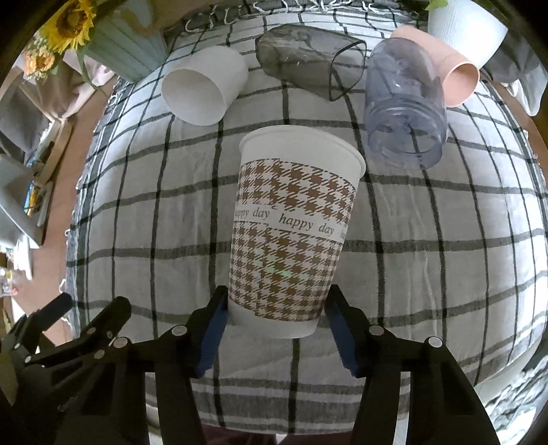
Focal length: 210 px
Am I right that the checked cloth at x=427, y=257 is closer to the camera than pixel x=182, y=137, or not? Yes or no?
Yes
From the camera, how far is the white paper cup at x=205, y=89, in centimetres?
About 13.9 centimetres
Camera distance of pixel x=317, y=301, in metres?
About 0.095 metres
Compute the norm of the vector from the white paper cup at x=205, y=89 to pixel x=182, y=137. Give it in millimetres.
About 60 millimetres
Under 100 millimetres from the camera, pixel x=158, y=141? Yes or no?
No
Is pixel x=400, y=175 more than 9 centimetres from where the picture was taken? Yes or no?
Yes
